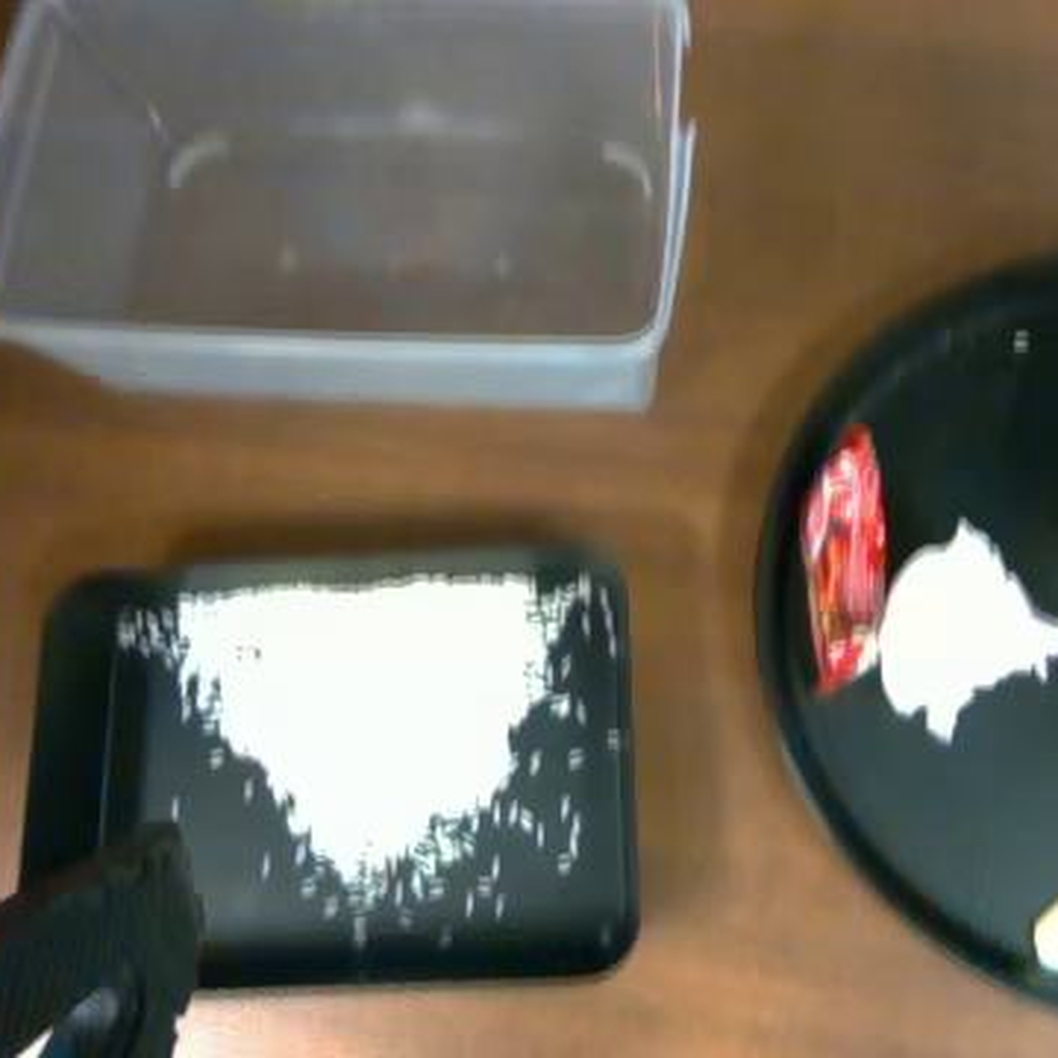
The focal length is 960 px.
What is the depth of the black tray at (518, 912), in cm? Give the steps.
True size ≈ 26.6 cm
Opposite edges: (30, 780), (629, 760)
Apparent size = √((629 − 30)² + (780 − 760)²) = 599 px
Depth = focal length × true size ÷ apparent size = 960 × 26.6 ÷ 599 = 42.6 cm
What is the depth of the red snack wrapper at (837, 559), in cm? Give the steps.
True size ≈ 3.8 cm
Opposite edges: (803, 559), (886, 559)
Apparent size = 886 − 803 = 83 px
Depth = focal length × true size ÷ apparent size = 960 × 3.8 ÷ 83 = 44.0 cm
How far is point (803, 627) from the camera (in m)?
0.447
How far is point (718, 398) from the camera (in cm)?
48.8
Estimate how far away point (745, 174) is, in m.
0.518
